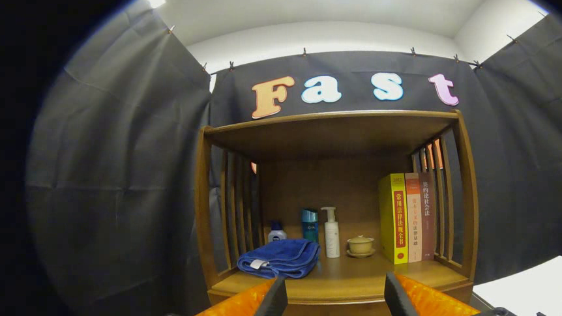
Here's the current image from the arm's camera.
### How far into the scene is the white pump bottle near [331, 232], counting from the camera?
about 25.0 inches

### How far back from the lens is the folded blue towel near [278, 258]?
about 18.9 inches

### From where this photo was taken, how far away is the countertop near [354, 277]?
about 15.9 inches

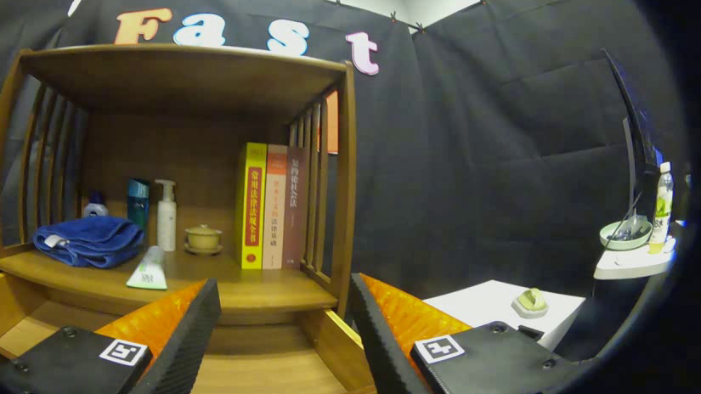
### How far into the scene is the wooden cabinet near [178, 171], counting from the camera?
about 22.1 inches

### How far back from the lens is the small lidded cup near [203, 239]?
about 21.1 inches

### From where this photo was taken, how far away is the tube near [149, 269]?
about 13.4 inches

